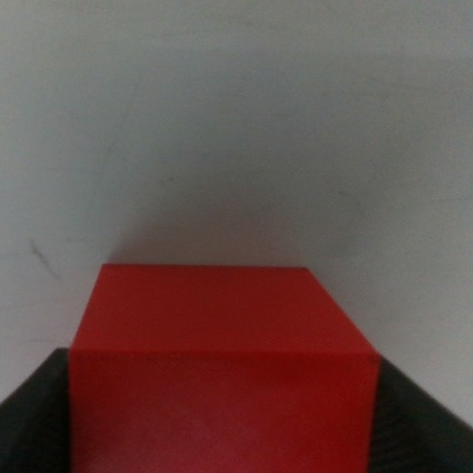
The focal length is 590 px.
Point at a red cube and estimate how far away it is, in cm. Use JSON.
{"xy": [225, 360], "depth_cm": 9.1}
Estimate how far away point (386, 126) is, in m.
0.14
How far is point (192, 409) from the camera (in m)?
0.09
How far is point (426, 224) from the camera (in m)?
0.14
